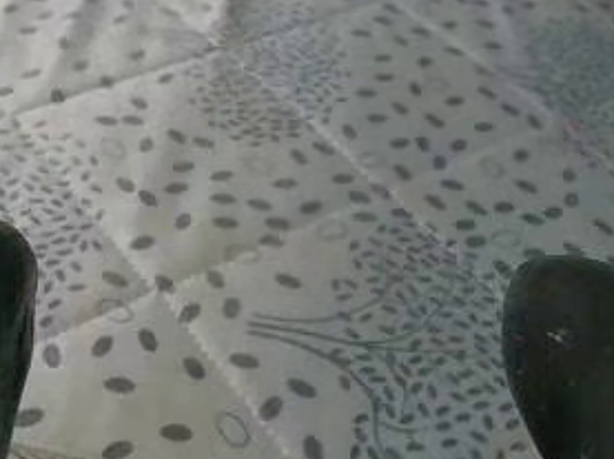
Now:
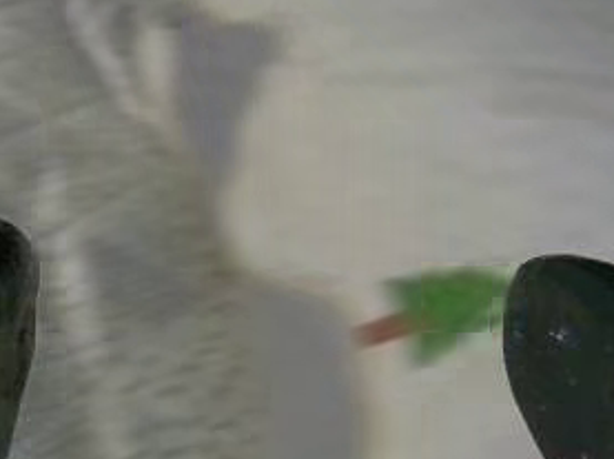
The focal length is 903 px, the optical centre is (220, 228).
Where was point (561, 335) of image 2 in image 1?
on the gripper
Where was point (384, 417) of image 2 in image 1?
out of view
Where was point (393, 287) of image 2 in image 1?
out of view
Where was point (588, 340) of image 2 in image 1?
on the gripper
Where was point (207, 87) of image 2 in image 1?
out of view
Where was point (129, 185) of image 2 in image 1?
out of view
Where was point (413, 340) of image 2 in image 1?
out of view
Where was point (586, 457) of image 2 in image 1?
on the gripper
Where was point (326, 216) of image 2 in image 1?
out of view
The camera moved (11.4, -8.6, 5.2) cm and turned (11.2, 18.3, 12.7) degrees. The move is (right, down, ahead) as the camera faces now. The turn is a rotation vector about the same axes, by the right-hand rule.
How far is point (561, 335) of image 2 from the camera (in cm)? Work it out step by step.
Match in image 1: it moves with the camera, so can't triangulate
Depth ≈ 9.2 cm
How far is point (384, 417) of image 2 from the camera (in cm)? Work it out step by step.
Match in image 1: out of view, so can't triangulate
Depth ≈ 29.8 cm
